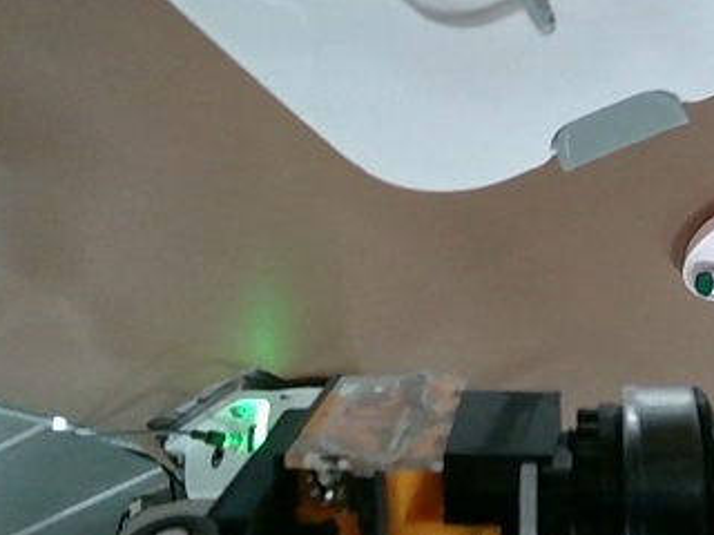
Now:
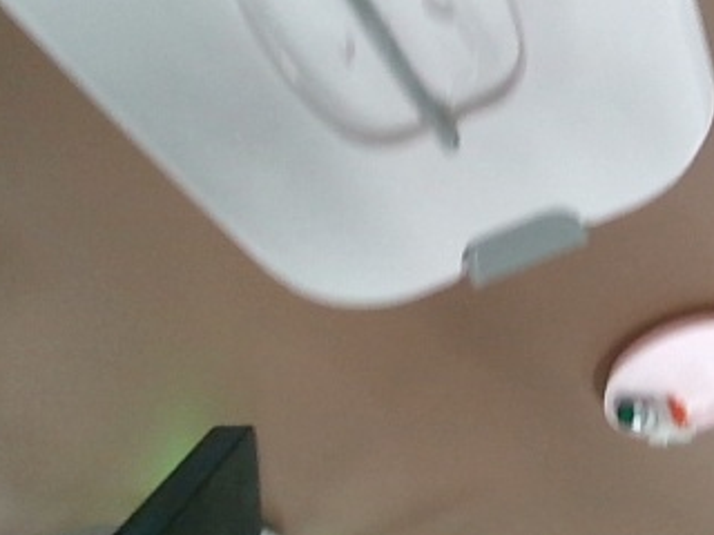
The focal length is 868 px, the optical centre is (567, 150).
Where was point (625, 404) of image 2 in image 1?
[704, 275]
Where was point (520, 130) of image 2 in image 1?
[619, 3]
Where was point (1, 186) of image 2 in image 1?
[65, 66]
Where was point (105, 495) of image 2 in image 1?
[198, 360]
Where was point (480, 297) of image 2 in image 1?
[565, 177]
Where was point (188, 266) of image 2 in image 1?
[261, 144]
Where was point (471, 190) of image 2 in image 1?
[563, 70]
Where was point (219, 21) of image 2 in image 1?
out of view
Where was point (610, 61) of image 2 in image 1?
out of view
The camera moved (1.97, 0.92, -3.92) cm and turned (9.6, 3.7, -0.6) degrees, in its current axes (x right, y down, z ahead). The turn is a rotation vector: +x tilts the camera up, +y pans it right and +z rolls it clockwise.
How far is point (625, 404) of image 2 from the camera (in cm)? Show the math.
In image 1: (704, 275)
Lens distortion: small
With the camera's turn undone = (704, 275) rotated by (-9.6, -3.7, 0.6) degrees = (649, 428)
Parallax in x = 649 - 625 = 24 px
Pixels from centre = 649 - 567 = 82 px
Depth = (focal length * move right - pixels from centre * move ahead) / parallax = (868 * 1.97 - 82 * (-3.92)) / 24 = (1709.96 - (-321.44)) / 24 = 2031.4 / 24 = 84.6 cm
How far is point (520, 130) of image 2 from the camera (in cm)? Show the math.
In image 1: (619, 3)
Lens distortion: small
With the camera's turn undone = (619, 3) rotated by (-9.6, -3.7, 0.6) degrees = (563, 150)
Parallax in x = 563 - 520 = 43 px
Pixels from centre = 563 - 567 = -4 px
Depth = (focal length * move right - pixels from centre * move ahead) / parallax = (868 * 1.97 - (-4) * (-3.92)) / 43 = (1709.96 - 15.68) / 43 = 1694.28 / 43 = 39.4 cm
